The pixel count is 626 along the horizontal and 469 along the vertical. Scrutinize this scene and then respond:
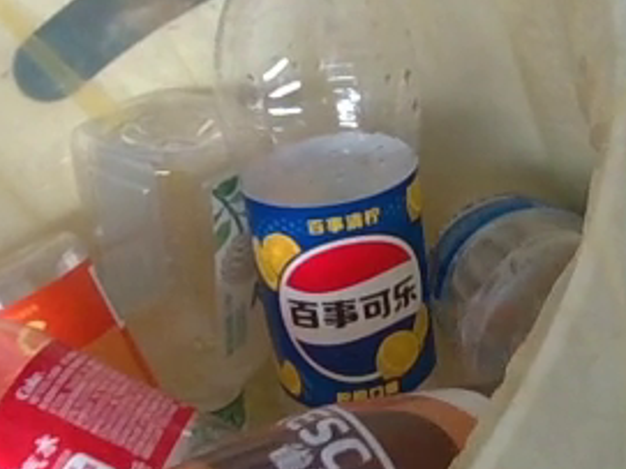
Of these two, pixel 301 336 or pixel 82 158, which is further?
pixel 82 158

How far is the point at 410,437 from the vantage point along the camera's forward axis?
0.636 feet

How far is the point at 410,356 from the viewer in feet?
0.986

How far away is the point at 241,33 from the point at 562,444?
0.605 feet

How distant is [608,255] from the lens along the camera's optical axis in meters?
0.129

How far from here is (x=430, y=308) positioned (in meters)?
0.303

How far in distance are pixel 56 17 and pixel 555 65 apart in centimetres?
17.3

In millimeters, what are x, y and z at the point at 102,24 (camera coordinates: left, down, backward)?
(75, -75, -323)

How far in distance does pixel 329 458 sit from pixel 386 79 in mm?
128

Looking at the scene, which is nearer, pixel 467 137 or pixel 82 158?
pixel 467 137

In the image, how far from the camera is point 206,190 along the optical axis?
0.989ft

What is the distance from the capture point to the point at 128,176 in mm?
308

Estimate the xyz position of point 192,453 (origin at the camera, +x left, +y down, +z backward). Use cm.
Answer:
(3.1, 5.7, -23.6)

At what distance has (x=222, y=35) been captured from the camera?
0.922 feet

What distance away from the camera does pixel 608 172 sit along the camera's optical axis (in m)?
0.135

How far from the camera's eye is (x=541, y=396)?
122 mm

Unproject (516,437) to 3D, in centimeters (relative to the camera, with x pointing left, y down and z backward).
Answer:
(-2.7, 2.7, -12.0)

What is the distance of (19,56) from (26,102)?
17 mm

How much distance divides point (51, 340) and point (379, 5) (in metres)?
0.140

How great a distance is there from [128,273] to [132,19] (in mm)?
91
